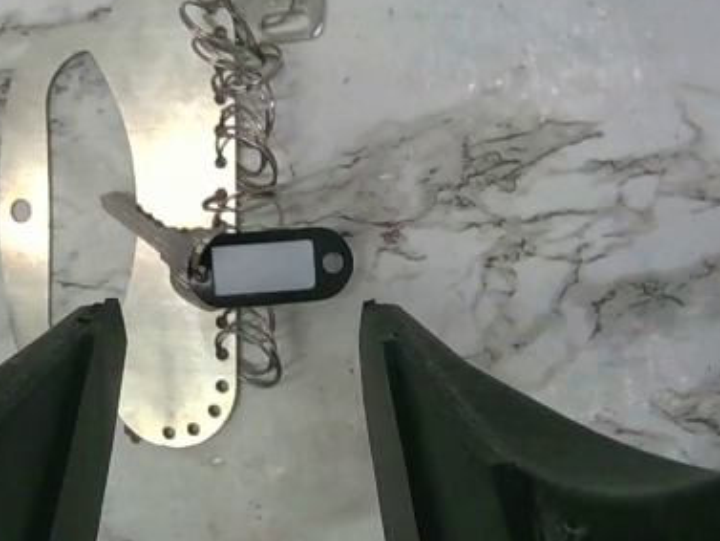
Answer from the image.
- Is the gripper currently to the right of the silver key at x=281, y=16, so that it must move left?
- No
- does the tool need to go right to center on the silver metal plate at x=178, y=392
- No
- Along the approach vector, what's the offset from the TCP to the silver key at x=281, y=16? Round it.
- Approx. 0.12 m
